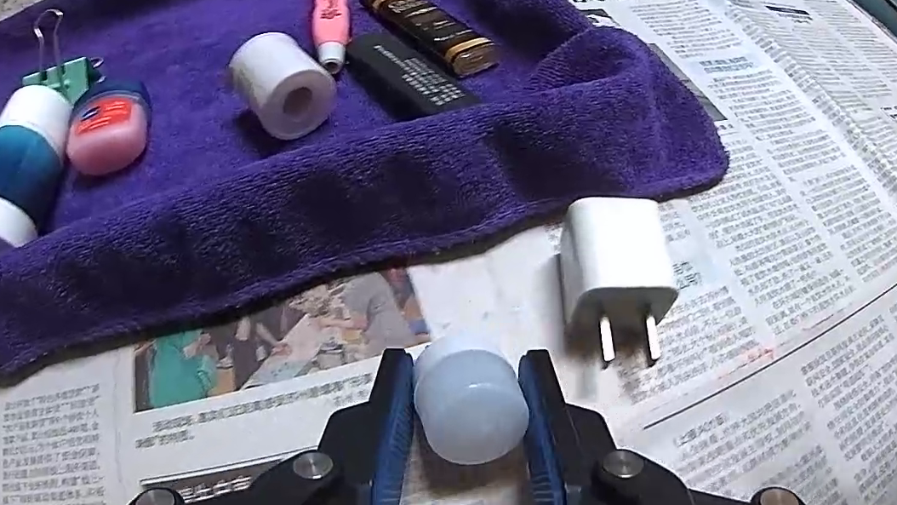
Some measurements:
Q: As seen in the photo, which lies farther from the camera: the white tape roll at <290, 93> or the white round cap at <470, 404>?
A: the white tape roll
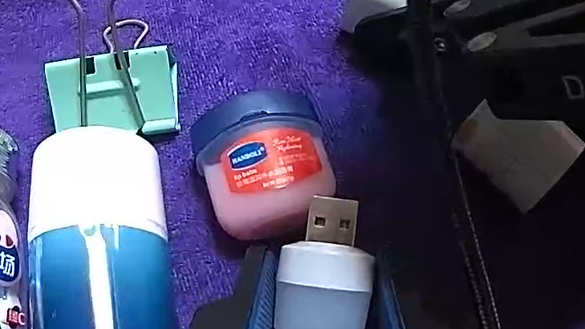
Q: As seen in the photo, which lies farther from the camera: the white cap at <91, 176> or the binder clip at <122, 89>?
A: the binder clip
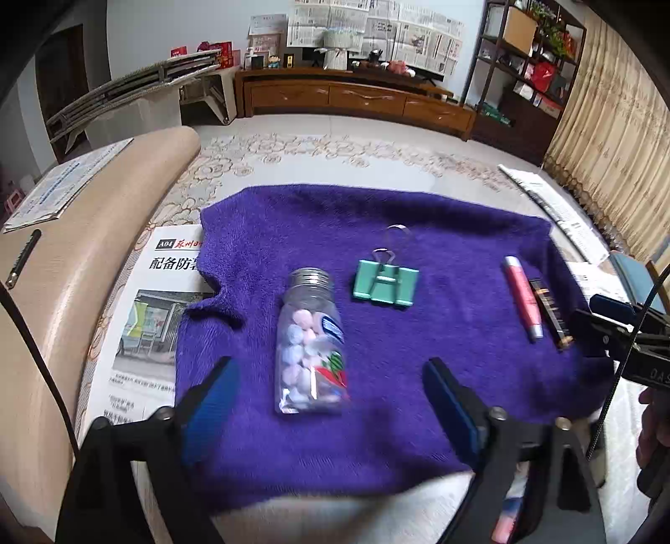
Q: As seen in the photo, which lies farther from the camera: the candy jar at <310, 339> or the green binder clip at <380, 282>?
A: the green binder clip
